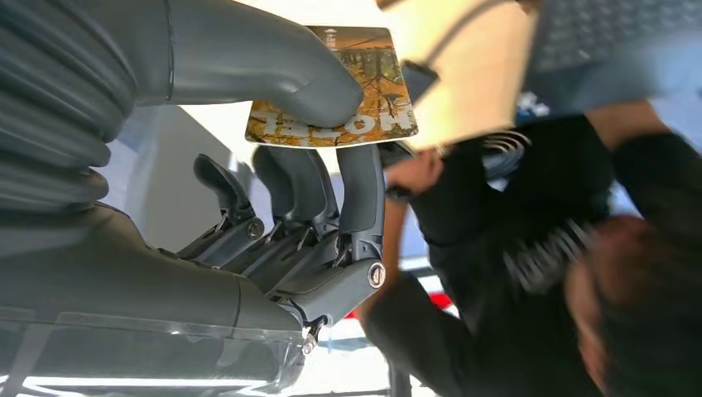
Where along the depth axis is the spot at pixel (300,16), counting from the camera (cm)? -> 31.7 cm
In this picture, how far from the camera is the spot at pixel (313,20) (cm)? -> 32.0 cm
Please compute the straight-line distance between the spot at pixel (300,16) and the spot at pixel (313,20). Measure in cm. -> 1.1 cm
